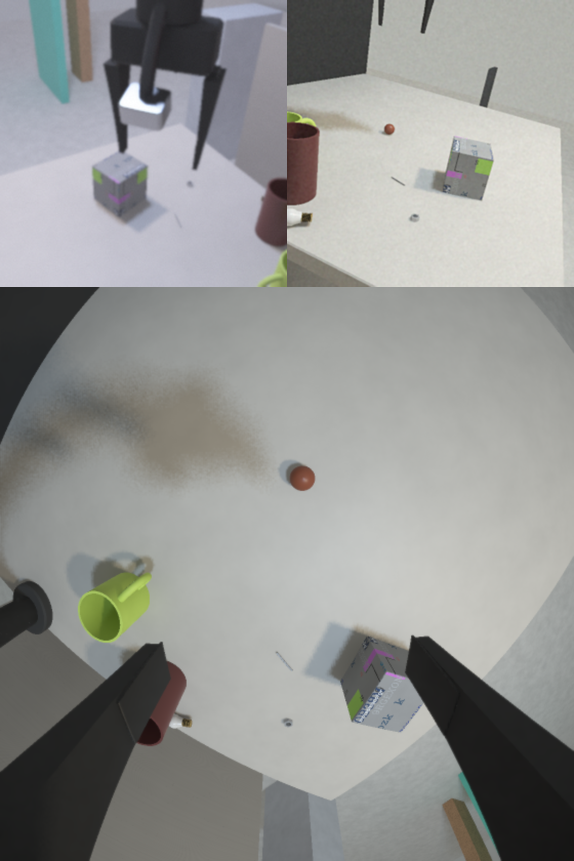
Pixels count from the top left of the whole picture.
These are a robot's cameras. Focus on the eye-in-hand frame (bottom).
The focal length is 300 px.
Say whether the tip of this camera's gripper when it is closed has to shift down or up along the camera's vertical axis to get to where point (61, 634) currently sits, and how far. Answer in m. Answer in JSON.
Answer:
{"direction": "down", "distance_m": 0.072}

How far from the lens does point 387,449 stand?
1.070 feet

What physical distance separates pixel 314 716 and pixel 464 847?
2.329 meters

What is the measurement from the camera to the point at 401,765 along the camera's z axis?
1.507 m

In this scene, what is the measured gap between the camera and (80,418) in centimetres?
30.4

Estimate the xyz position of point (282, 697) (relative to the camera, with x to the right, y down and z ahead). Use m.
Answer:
(-0.007, 0.183, 0.417)

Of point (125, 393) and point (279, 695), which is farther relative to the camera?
point (279, 695)

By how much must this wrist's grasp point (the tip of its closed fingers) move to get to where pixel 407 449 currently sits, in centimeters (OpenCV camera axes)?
(14.9, -18.3, 22.9)

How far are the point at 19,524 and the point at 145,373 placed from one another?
312mm

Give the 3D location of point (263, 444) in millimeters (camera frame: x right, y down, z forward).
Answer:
(-28, -151, 325)

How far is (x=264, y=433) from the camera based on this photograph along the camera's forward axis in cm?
32.1

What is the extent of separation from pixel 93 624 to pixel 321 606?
29.3cm

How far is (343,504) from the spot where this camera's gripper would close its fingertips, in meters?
0.280

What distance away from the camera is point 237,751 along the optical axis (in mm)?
451

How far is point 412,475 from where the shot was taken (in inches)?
13.16

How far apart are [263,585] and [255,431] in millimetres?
189

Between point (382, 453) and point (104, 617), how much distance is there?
410 mm

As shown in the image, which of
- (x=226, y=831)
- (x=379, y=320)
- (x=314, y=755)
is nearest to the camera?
(x=379, y=320)

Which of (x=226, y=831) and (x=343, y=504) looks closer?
(x=343, y=504)

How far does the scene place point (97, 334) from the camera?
0.881 ft

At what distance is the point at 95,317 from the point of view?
0.847 feet

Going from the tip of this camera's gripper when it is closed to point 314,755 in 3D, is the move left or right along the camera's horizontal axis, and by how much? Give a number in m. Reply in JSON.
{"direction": "right", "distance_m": 0.049}

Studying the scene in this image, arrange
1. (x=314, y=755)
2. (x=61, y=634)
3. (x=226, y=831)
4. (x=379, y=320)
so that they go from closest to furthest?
1. (x=379, y=320)
2. (x=61, y=634)
3. (x=314, y=755)
4. (x=226, y=831)

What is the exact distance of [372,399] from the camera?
309mm

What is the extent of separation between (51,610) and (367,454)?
1.711 ft

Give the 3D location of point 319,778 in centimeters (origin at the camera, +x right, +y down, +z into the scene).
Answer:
(6.2, 39.0, 47.5)

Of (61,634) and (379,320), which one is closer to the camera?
(379,320)
